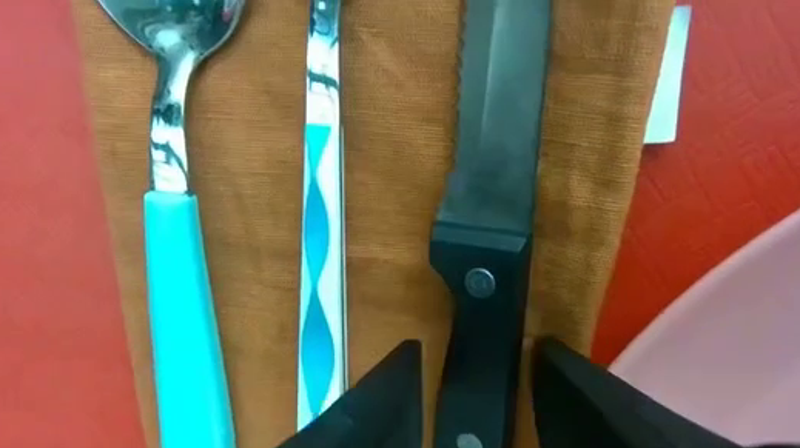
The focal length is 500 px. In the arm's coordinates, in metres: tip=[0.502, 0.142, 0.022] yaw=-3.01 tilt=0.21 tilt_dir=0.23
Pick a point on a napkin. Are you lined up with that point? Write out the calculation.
Napkin: at (403, 30)
Going straight down, the gripper lands at: (476, 356)
Gap right in the picture ≈ -0.017 m
Gap up in the picture ≈ 0.065 m
Picture right, in the arm's axes = (cos(yaw), sin(yaw)) = (cos(-3.01), sin(-3.01)) = (-0.991, -0.131)
Picture up, in the arm's axes = (-sin(yaw), cos(yaw)) = (0.131, -0.991)
Move = gap right · picture right + gap up · picture up = -0.017 · (-0.991, -0.131) + 0.065 · (0.131, -0.991) = (0.025, -0.062) m
Goal = tip + move = (0.502, 0.142) + (0.025, -0.062) = (0.527, 0.080) m
Length of the move = √(0.025² + (-0.062)²) = 0.067 m
Lined up (within 0.02 m)? 0.067 ≥ 0.02, so no
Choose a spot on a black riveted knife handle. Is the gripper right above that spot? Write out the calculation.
Black riveted knife handle: at (481, 256)
Going straight down, the gripper lands at: (476, 356)
Gap right in the picture ≈ 0.001 m
Gap up in the picture ≈ 0.026 m
Picture right, in the arm's axes = (cos(yaw), sin(yaw)) = (cos(-3.01), sin(-3.01)) = (-0.991, -0.131)
Picture up, in the arm's axes = (-sin(yaw), cos(yaw)) = (0.131, -0.991)
Move = gap right · picture right + gap up · picture up = 0.001 · (-0.991, -0.131) + 0.026 · (0.131, -0.991) = (0.002, -0.026) m
Goal = tip + move = (0.502, 0.142) + (0.002, -0.026) = (0.504, 0.116) m
Length of the move = √(0.002² + (-0.026)²) = 0.026 m
Lined up (within 0.02 m)? 0.026 ≥ 0.02, so no
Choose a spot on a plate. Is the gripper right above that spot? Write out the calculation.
Plate: at (773, 356)
Going straight down, the gripper lands at: (476, 356)
Gap right in the picture ≈ 0.060 m
Gap up in the picture ≈ 0.005 m
Picture right, in the arm's axes = (cos(yaw), sin(yaw)) = (cos(-3.01), sin(-3.01)) = (-0.991, -0.131)
Picture up, in the arm's axes = (-sin(yaw), cos(yaw)) = (0.131, -0.991)
Move = gap right · picture right + gap up · picture up = 0.060 · (-0.991, -0.131) + 0.005 · (0.131, -0.991) = (-0.059, -0.013) m
Goal = tip + move = (0.502, 0.142) + (-0.059, -0.013) = (0.443, 0.129) m
Length of the move = √((-0.059)² + (-0.013)²) = 0.060 m
Lined up (within 0.02 m)? 0.060 ≥ 0.02, so no
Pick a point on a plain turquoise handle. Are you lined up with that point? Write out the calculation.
Plain turquoise handle: at (190, 371)
Going straight down, the gripper lands at: (476, 356)
Gap right in the picture ≈ -0.068 m
Gap up in the picture ≈ -0.010 m
Picture right, in the arm's axes = (cos(yaw), sin(yaw)) = (cos(-3.01), sin(-3.01)) = (-0.991, -0.131)
Picture up, in the arm's axes = (-sin(yaw), cos(yaw)) = (0.131, -0.991)
Move = gap right · picture right + gap up · picture up = -0.068 · (-0.991, -0.131) + (-0.010) · (0.131, -0.991) = (0.066, 0.019) m
Goal = tip + move = (0.502, 0.142) + (0.066, 0.019) = (0.568, 0.161) m
Length of the move = √(0.066² + 0.019²) = 0.069 m
Lined up (within 0.02 m)? 0.069 ≥ 0.02, so no
